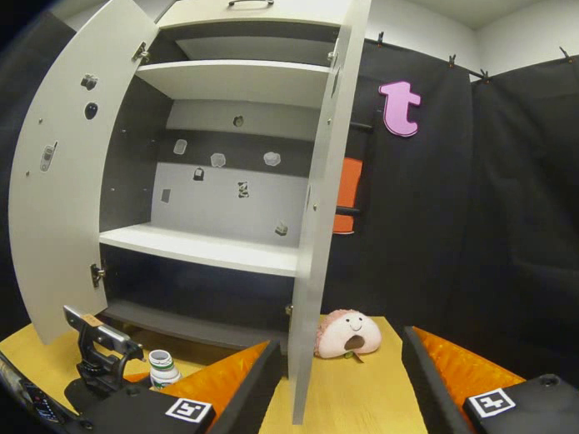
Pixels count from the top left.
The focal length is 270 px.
What margin of depth does the surface at (473,281) have over the surface at (180,138) (cm)? Leave out the unit. -> 12.3
What margin of depth does the surface at (381,261) have over the surface at (300,177) (cm)? Leave out the unit. -> 20.1
So how far away from us is the surface at (185,63) in this picture (cm)? Leave out the unit. -> 50.2
